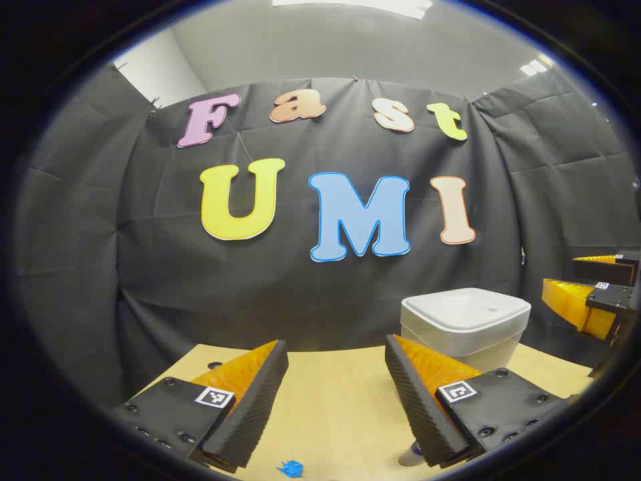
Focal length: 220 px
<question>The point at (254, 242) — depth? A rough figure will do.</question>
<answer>Looks like 73 cm.</answer>
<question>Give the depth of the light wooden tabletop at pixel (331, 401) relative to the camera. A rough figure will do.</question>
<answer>The camera is 39 cm from the light wooden tabletop at pixel (331, 401).</answer>
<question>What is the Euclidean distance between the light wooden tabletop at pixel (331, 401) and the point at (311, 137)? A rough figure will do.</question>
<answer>About 100 cm apart.</answer>
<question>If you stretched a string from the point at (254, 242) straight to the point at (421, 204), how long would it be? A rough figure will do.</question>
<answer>approx 64 cm</answer>
